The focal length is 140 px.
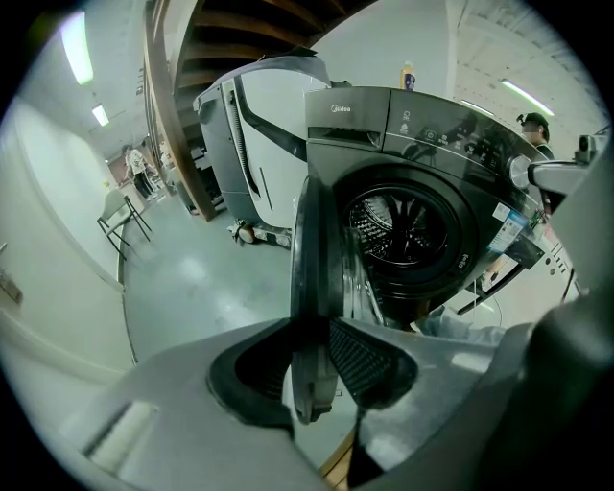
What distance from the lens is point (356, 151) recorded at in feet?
0.921

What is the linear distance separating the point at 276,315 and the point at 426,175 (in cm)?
80.4

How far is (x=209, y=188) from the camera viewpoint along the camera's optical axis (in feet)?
4.315

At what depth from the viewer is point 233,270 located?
0.905 metres

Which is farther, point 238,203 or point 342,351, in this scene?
point 238,203

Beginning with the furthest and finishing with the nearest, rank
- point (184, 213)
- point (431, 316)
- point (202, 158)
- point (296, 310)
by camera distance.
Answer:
point (184, 213)
point (202, 158)
point (431, 316)
point (296, 310)

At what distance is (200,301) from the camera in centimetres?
76.1

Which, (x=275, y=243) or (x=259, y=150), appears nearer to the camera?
(x=259, y=150)

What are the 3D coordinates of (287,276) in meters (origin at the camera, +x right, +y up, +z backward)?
(-0.129, -0.186, -0.863)

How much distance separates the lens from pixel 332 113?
25.0 centimetres

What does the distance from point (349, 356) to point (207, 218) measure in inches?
65.31

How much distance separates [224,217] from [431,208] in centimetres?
155.8

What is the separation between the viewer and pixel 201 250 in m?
1.052

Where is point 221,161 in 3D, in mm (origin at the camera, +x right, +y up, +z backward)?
(-462, 448, -634)

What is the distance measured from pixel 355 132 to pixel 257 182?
532 mm

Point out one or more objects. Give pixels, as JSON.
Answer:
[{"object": "open drum", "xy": [403, 225]}, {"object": "door", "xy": [310, 258]}]

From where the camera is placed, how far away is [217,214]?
1.369 m

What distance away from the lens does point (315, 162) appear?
0.364m
